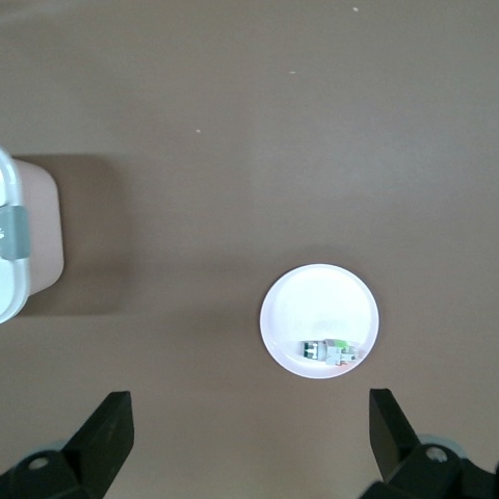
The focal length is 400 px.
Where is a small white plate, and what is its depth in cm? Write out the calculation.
Pixel: (318, 301)
Opposite edges: (260, 321), (377, 321)
Size in pixels = 377 − 260 = 117 px
Actual size ≈ 18.3 cm
Depth = focal length × actual size / size in pixels = 400 × 18.3 / 117 = 62.6 cm
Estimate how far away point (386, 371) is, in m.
0.649
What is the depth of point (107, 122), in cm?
61.4
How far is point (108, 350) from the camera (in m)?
0.660
